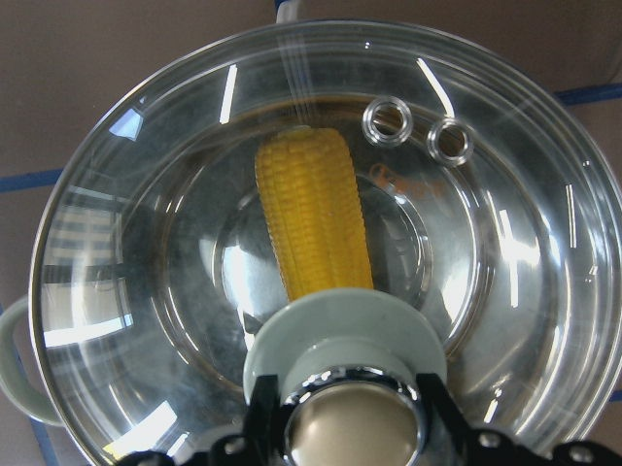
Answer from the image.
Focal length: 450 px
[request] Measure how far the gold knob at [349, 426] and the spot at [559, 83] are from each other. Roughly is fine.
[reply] approx 26 cm
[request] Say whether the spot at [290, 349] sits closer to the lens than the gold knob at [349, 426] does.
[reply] No
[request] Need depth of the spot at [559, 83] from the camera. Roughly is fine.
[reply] Somewhere near 29 cm.
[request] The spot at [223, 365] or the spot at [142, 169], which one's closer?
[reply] The spot at [142, 169] is the nearer one.
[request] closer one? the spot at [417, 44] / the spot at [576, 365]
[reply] Going with the spot at [417, 44].
